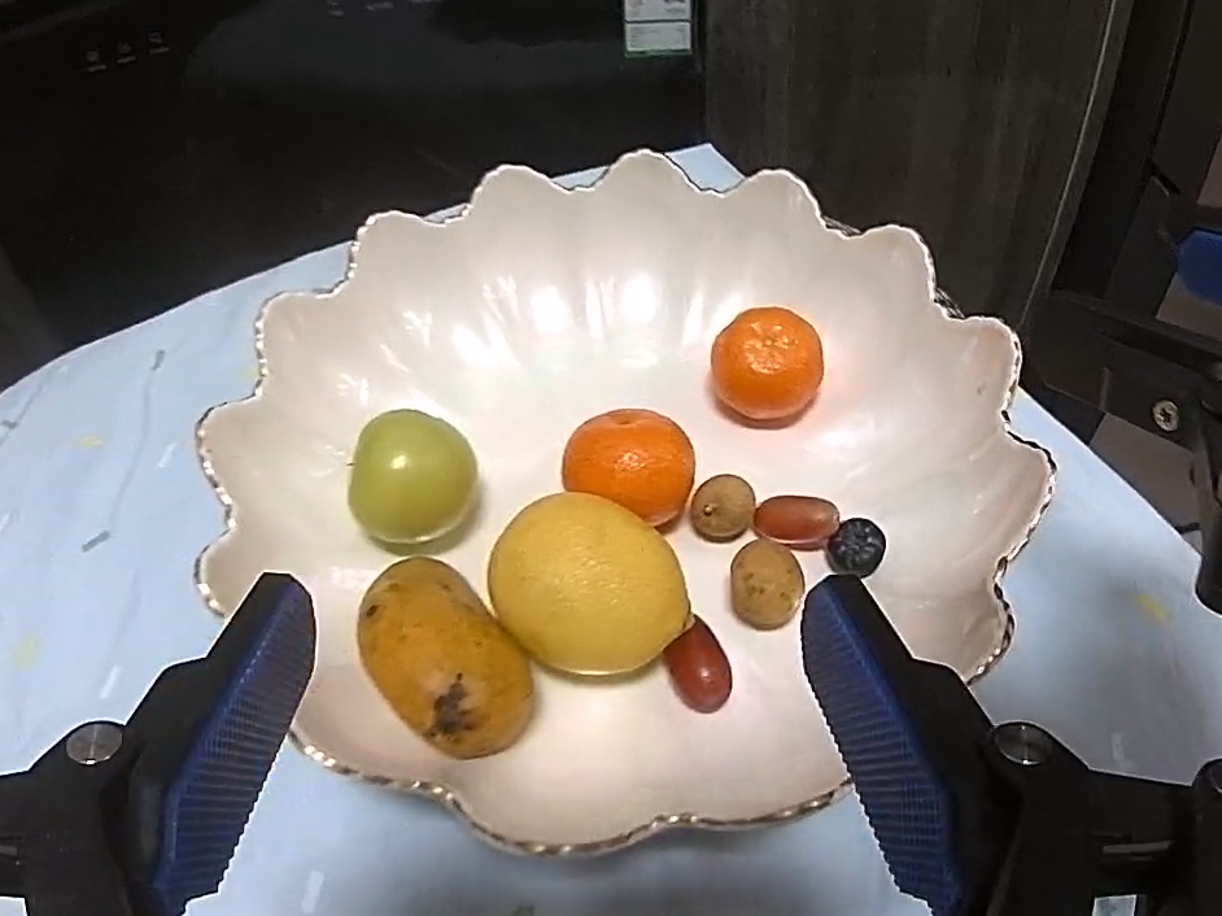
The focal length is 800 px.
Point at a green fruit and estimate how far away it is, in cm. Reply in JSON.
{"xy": [411, 463], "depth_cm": 26.6}
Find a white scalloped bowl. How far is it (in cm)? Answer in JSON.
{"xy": [535, 310], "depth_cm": 35.1}
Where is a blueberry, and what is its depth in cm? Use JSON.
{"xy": [859, 545], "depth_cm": 25.7}
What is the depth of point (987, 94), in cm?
49.3
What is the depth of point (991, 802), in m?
0.07
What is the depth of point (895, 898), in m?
0.19
